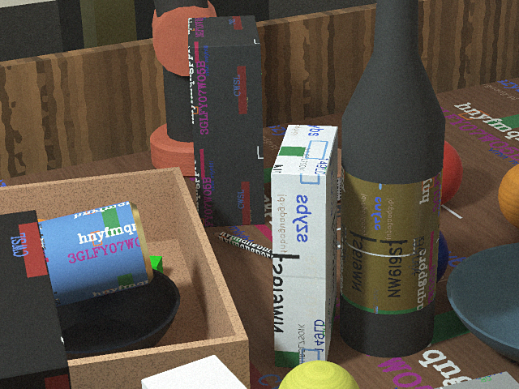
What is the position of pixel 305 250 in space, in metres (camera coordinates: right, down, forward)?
(0.033, 0.041, 0.758)

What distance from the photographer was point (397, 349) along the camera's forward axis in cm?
81.1

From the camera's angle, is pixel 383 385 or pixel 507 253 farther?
pixel 507 253

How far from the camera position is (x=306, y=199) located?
73.9cm

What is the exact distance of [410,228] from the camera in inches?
30.18

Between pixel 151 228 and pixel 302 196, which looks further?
pixel 151 228

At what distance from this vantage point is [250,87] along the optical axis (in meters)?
0.962

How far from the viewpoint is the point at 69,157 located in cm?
122.9

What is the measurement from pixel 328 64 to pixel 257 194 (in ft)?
1.230

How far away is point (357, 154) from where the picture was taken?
29.65 inches

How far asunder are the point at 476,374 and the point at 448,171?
27.1 cm

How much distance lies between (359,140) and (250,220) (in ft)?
0.962

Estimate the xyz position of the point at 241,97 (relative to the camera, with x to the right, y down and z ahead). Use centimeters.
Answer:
(-1.7, -9.0, 96.6)

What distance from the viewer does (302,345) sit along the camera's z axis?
2.604 ft

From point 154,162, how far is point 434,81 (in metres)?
0.462

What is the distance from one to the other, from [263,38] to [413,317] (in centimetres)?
56.8

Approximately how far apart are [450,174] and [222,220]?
8.93 inches

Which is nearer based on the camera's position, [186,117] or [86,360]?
[86,360]

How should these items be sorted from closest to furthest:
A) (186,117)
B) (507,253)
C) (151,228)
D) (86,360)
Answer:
(86,360)
(507,253)
(151,228)
(186,117)

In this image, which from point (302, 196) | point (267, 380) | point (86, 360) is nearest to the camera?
point (86, 360)

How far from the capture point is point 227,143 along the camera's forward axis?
0.985 meters

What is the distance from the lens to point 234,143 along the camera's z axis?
38.80 inches

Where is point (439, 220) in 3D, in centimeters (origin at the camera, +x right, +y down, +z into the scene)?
(13.6, 1.9, 78.9)
